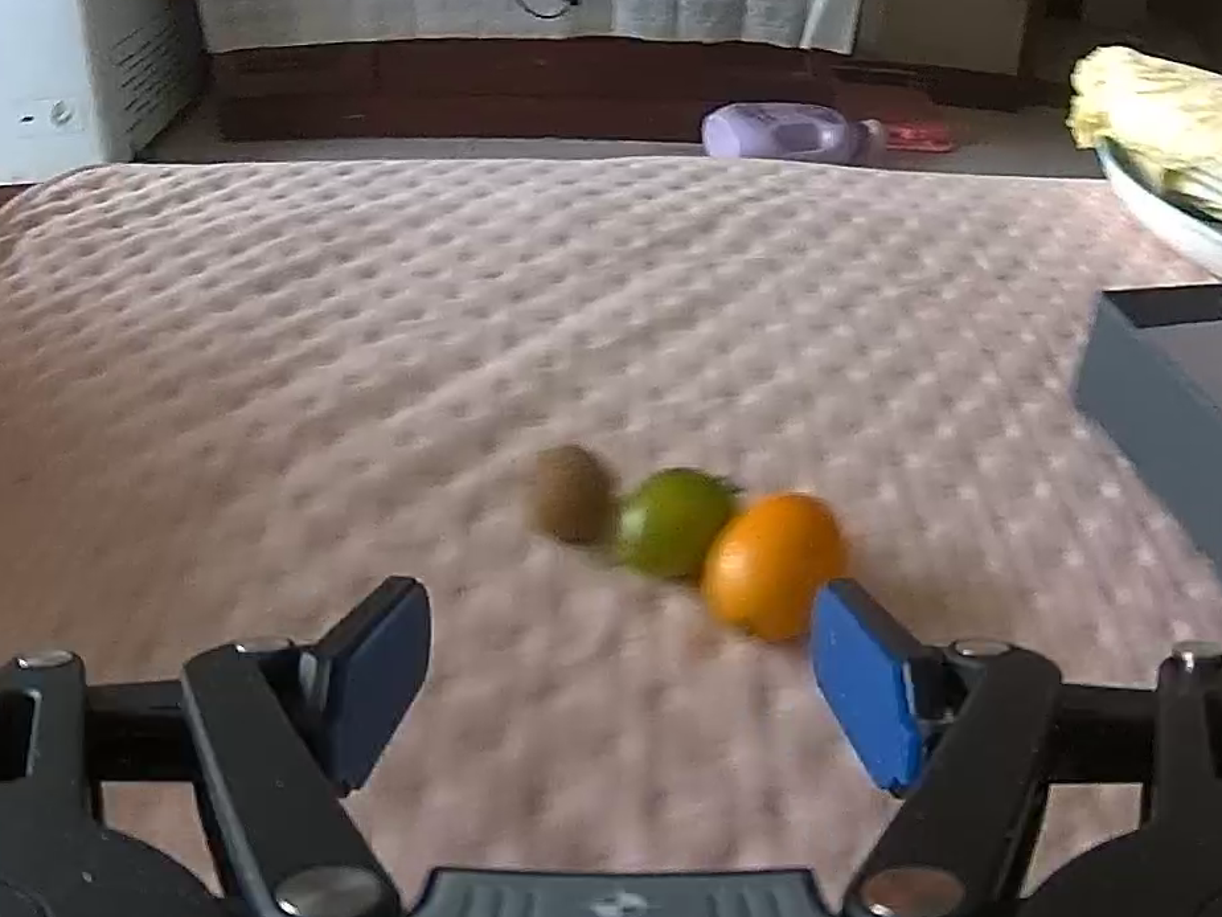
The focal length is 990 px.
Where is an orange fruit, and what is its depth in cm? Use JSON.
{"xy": [769, 563], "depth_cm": 22.5}
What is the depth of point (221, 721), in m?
0.08
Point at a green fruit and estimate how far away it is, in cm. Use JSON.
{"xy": [673, 515], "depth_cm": 24.3}
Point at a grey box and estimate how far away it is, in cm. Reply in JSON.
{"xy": [1194, 394], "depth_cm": 25.8}
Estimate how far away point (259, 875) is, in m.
0.06
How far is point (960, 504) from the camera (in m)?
0.28
